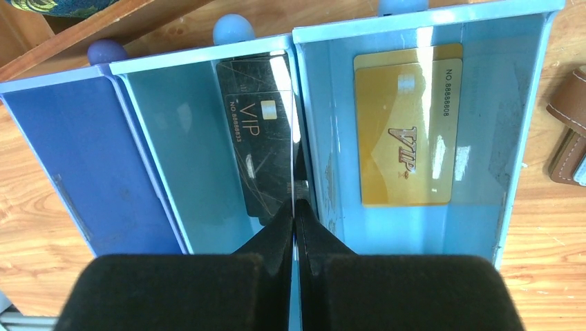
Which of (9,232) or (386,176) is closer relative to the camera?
(386,176)

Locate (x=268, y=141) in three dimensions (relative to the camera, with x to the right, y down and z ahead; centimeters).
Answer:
(-1.6, -1.5, 16.1)

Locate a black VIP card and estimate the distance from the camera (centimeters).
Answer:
[259, 138], 16.2 centimeters

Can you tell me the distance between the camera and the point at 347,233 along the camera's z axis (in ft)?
0.697

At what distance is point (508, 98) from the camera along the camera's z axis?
0.105 meters

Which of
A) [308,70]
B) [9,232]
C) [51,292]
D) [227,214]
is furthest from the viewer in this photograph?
[51,292]

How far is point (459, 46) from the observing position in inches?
5.73

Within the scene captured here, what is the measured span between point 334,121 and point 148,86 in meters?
0.098

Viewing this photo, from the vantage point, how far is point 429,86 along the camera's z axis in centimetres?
15.6

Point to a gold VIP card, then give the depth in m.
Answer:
(404, 132), 0.170 m

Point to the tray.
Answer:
(414, 14)

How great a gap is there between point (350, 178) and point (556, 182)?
0.379 ft

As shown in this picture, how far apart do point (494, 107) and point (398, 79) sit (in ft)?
0.175

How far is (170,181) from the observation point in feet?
0.475

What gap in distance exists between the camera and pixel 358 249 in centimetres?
21.7

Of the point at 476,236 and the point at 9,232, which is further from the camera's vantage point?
the point at 9,232

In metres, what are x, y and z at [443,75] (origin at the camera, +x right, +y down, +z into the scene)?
(0.075, -0.048, 0.152)

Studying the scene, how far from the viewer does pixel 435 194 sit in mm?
183

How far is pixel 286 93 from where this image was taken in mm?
146

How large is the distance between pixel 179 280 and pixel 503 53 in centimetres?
12.8
